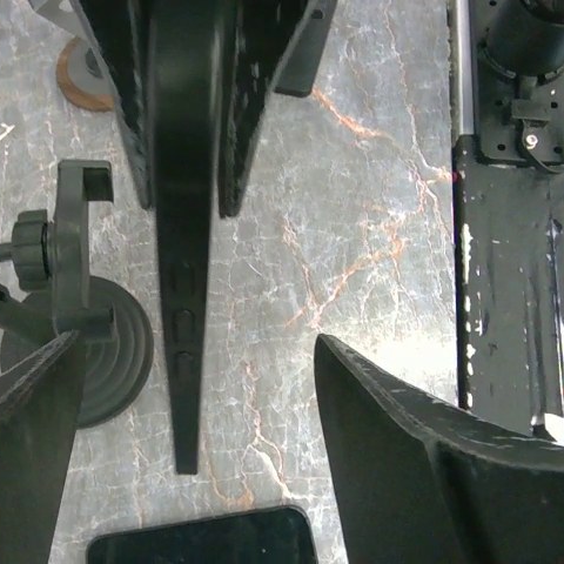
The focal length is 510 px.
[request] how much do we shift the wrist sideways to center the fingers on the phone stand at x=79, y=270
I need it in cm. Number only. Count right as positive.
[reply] -4.7
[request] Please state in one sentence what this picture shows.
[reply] The picture shows dark gripper parts above a grey marble-patterned surface, with a dark round-based stand on the left, a black phone-like object at the bottom and black metal equipment on the right.
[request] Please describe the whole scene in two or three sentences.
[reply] The view looks down on a grey, marble-patterned surface with white and rust-coloured veins, partly blocked by dark gripper parts. A dark stand with a round base and a knob is on the left, and a flat black object with rounded corners, resembling a phone, lies at the bottom. Along the right side is black metal equipment with chipped paint.
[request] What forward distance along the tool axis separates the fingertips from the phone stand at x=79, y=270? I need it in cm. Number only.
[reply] 4.9
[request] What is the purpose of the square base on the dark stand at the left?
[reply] The base is round, not square.
